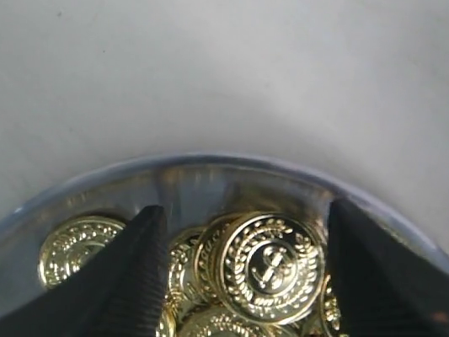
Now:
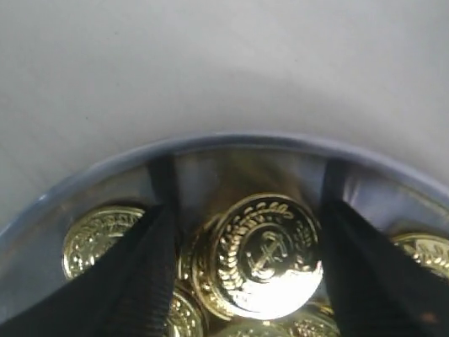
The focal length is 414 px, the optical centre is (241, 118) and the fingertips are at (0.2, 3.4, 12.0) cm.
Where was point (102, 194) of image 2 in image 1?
[82, 202]
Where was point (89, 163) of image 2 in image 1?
[73, 174]
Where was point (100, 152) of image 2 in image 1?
[83, 163]
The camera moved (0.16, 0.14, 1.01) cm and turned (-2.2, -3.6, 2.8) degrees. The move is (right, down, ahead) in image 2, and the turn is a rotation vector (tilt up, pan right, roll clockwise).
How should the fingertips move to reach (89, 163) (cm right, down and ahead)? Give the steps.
Match in image 1: (73, 174)
Lens distortion: small
With the camera's turn undone = (73, 174) rotated by (2.2, 3.6, -2.8) degrees = (106, 164)
Parallax in x = 106 - 89 = 17 px
Pixels from centre = 106 - 241 = -135 px
Depth = (focal length * move right - pixels from centre * move ahead) / parallax = (414 * 0.16 - (-135) * 1.01) / 17 = (66.24 - (-136.35)) / 17 = 202.59 / 17 = 11.9 cm
Right of the camera = (x - centre x) * depth / focal length = (89 - 241) * 11.9 / 414 = -4.4 cm
Down from the camera = (y - centre y) * depth / focal length = (163 - 118) * 11.9 / 414 = 1.3 cm
From the fingertips = (right, down, depth) - fingertips = (-4.4, 1.3, 11.9) - (0.2, 3.4, 12.0) = (-4.6, -2.1, -0.1) cm
Would the fingertips close on that exact spot? no
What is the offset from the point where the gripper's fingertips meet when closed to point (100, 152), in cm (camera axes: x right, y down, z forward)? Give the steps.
Match in image 1: (83, 163)
Lens distortion: small
With the camera's turn undone = (83, 163) rotated by (2.2, 3.6, -2.8) degrees = (115, 153)
Parallax in x = 115 - 100 = 15 px
Pixels from centre = 115 - 241 = -126 px
Depth = (focal length * move right - pixels from centre * move ahead) / parallax = (414 * 0.16 - (-126) * 1.01) / 15 = (66.24 - (-127.26)) / 15 = 193.5 / 15 = 12.9 cm
Right of the camera = (x - centre x) * depth / focal length = (100 - 241) * 12.9 / 414 = -4.4 cm
Down from the camera = (y - centre y) * depth / focal length = (152 - 118) * 12.9 / 414 = 1.1 cm
From the fingertips = (right, down, depth) - fingertips = (-4.4, 1.1, 12.9) - (0.2, 3.4, 12.0) = (-4.6, -2.3, 0.9) cm
Would the fingertips close on that exact spot? no
